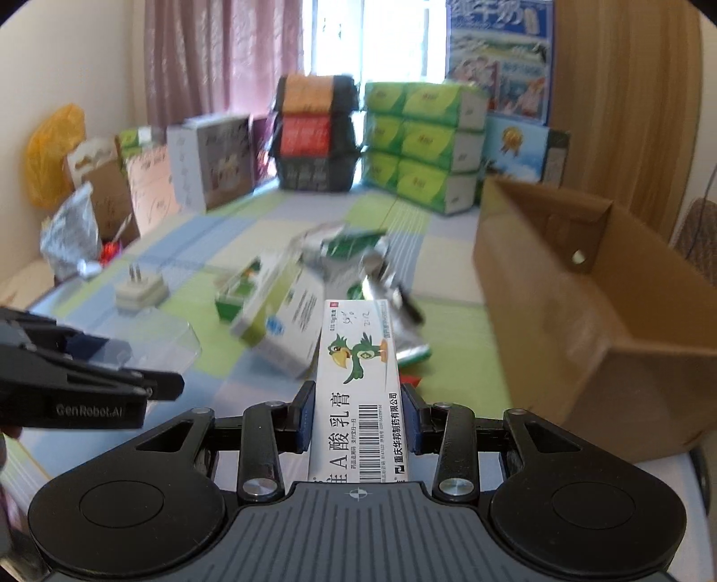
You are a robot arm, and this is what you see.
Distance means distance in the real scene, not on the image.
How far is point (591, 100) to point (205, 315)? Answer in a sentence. I get 87.1 cm.
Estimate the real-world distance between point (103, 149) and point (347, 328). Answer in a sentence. I get 169.6 cm.
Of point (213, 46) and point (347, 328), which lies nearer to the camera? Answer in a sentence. That's point (347, 328).
